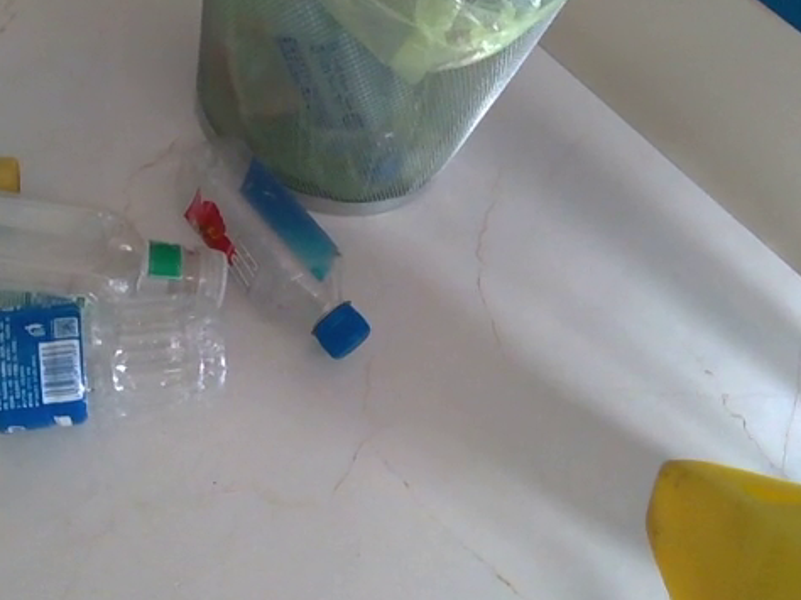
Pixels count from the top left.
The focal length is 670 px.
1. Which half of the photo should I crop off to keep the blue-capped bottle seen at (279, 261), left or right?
right
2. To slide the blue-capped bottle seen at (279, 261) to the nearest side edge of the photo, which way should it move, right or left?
left
